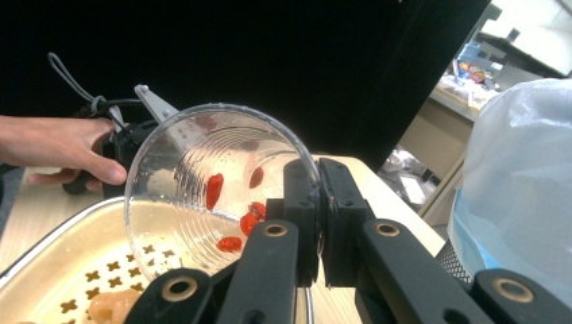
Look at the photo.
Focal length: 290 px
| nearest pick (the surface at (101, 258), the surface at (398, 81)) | the surface at (101, 258) |
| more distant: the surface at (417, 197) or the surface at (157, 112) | the surface at (417, 197) |
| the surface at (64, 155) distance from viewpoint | 26 centimetres |
